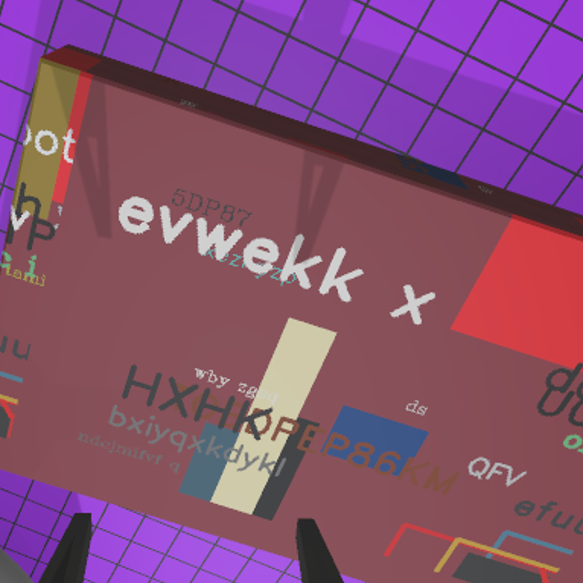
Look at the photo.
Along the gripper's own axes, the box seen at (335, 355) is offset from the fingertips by 3.3cm to the right, 1.4cm up and 4.1cm forward.
